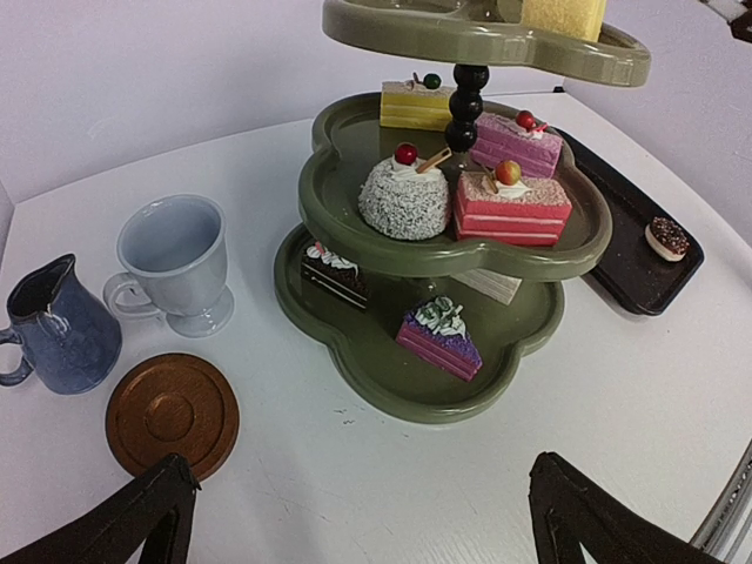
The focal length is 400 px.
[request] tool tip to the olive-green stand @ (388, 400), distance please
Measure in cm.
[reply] 20.2 cm.
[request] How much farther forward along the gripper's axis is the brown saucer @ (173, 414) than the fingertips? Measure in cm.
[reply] 13.5 cm.
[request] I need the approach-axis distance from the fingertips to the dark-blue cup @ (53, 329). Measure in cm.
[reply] 13.3 cm.
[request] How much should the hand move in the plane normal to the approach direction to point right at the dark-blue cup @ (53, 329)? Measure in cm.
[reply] Left: 23.4 cm, down: 5.0 cm.
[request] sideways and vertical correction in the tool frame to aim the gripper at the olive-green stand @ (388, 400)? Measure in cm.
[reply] Right: 1.7 cm, down: 12.1 cm.
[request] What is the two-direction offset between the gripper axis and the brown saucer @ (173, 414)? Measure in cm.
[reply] Left: 14.7 cm, down: 12.3 cm.
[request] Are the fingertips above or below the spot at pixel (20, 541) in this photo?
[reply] Above.
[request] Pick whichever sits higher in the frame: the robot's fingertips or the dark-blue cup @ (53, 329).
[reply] The dark-blue cup @ (53, 329).
